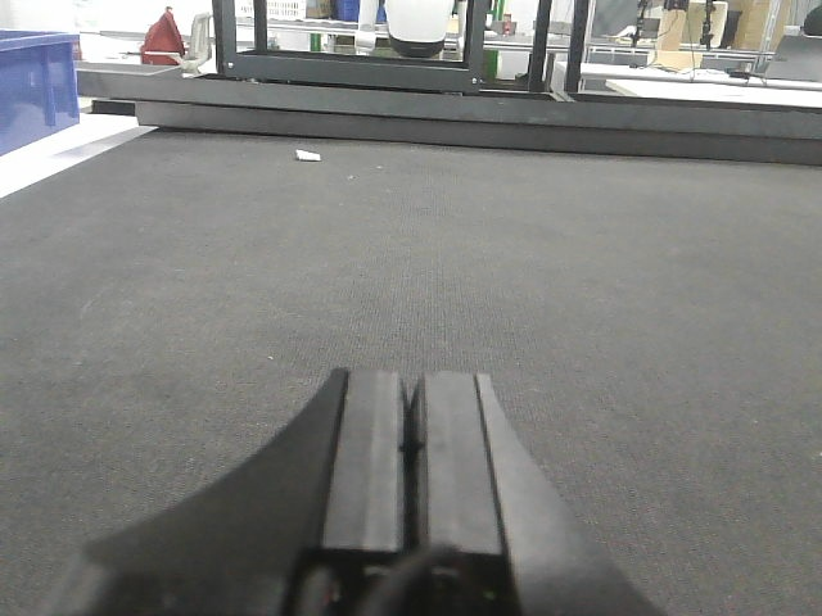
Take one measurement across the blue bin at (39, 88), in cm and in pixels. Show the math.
Real size ≈ 14.4 cm
Opposite edges: (39, 32), (39, 139)
Size in pixels = 139 − 32 = 107 px
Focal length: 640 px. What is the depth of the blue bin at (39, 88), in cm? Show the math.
Depth = focal length × real size ÷ size in pixels = 640 × 14.4 ÷ 107 = 86.1 cm
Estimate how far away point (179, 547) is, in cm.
6.6
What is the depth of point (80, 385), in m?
0.358
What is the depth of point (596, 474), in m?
0.316
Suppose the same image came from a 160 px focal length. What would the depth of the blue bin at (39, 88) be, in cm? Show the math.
Depth = focal length × real size ÷ size in pixels = 160 × 14.4 ÷ 107 = 21.5 cm
